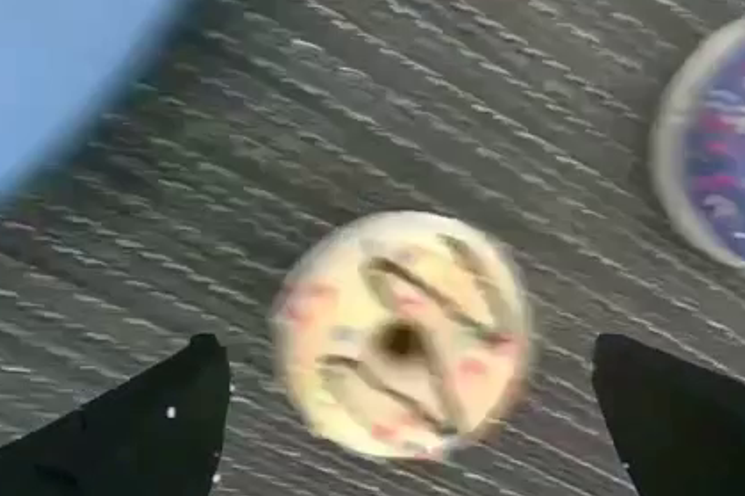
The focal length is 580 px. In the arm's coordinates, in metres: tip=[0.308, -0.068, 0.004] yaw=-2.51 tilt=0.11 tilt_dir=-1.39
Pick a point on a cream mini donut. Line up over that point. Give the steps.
Cream mini donut: at (400, 333)
Spot straight below the gripper: (418, 361)
Gap right in the image ≈ -0.004 m
Gap up in the image ≈ 0.005 m
Image right, in the arm's axes = (cos(yaw), sin(yaw)) = (cos(-2.51), sin(-2.51)) = (-0.807, -0.590)
Image up, in the arm's axes = (-sin(yaw), cos(yaw)) = (0.590, -0.807)
Move = gap right × image right + gap up × image up = -0.004 × (-0.807, -0.590) + 0.005 × (0.590, -0.807) = (0.006, -0.002) m
Target = tip + move = (0.308, -0.068) + (0.006, -0.002) = (0.314, -0.070) m
Length of the move = √(0.006² + (-0.002)²) = 0.006 m
Lined up to begin with (within 0.02 m)? 0.006 < 0.02, so yes
